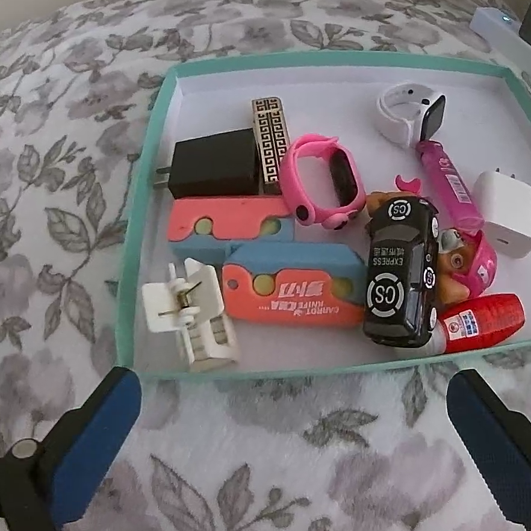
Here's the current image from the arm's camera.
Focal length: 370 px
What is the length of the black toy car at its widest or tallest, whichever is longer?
7.1 centimetres
